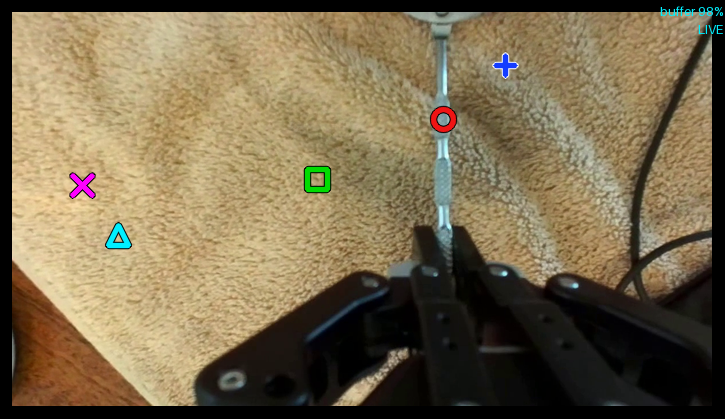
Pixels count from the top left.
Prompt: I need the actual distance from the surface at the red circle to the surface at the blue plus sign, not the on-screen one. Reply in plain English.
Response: In the real scene, the surface at the red circle and the surface at the blue plus sign are separated by 42 mm, point to point.

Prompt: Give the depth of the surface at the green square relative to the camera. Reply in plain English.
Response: Measured from the camera, the surface at the green square is 187 mm away.

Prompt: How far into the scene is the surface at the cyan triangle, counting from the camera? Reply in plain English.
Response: In this image, the depth of the surface at the cyan triangle is roughly 184 mm.

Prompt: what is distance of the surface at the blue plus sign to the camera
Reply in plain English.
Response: The distance between the camera and the surface at the blue plus sign comes out to 183 mm.

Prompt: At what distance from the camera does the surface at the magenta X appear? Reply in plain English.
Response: The surface at the magenta X has a depth from the camera of 178 mm.

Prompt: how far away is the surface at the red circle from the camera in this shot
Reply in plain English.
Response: The photo places the surface at the red circle at a depth of 169 mm.

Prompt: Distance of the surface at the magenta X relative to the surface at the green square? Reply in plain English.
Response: A straight line from the surface at the green square to the surface at the magenta X would be 99 mm long.

